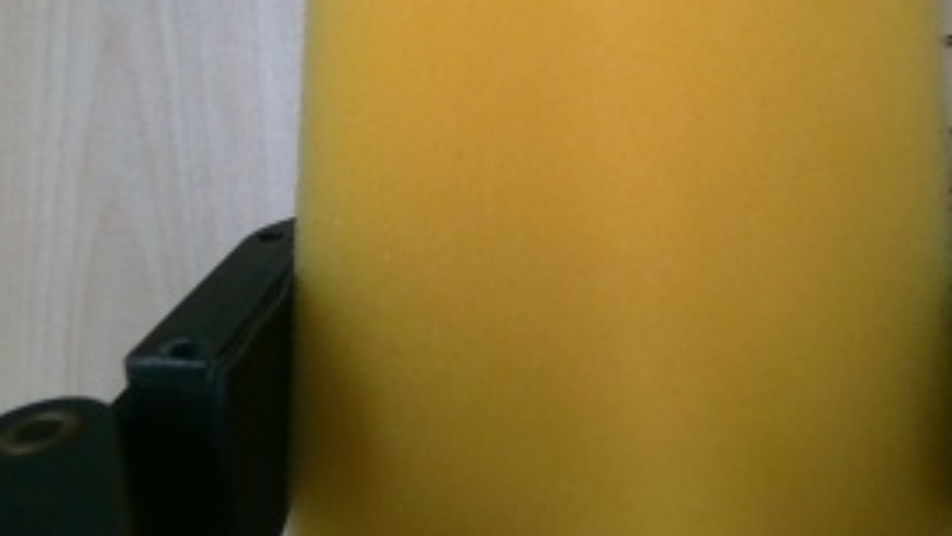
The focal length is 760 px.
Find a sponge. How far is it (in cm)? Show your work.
Position in the image: (628, 218)
Edge pixels: (302, 210), (950, 210)
Size in pixels = 950 - 302 = 648 px
True size ~ 6.5 cm
Depth = focal length * true size / size in pixels = 760 * 6.5 / 648 = 7.6 cm
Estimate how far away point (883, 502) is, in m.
0.07
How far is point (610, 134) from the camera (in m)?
0.07
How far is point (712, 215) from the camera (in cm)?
7.2
